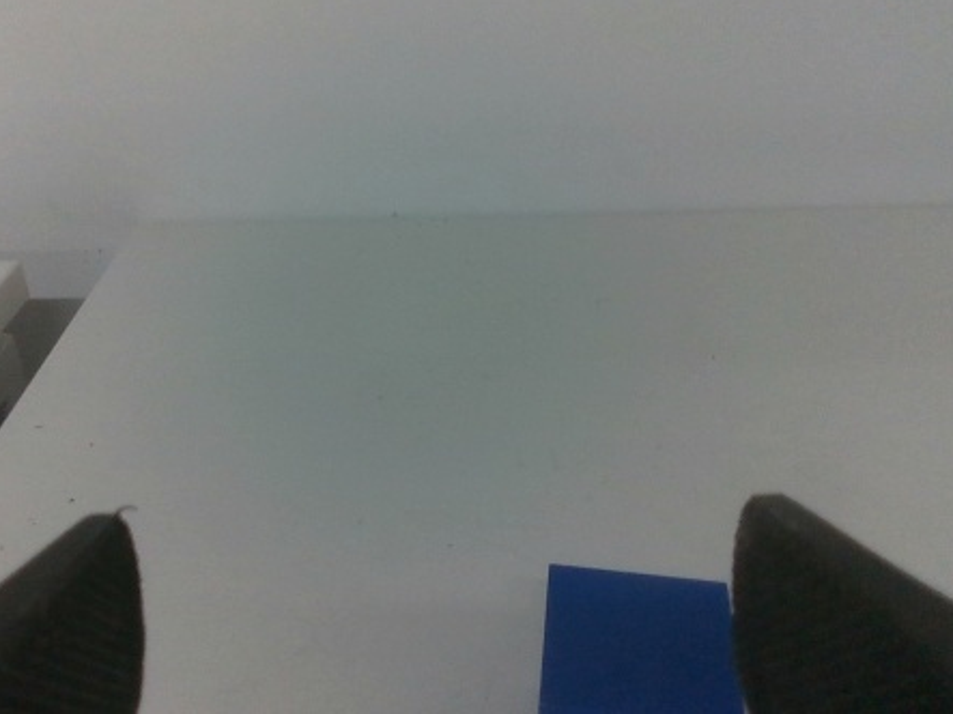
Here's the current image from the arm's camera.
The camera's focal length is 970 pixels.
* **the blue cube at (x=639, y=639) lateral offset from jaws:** 6.0 cm to the right.
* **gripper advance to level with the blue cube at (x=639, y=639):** 11.8 cm.
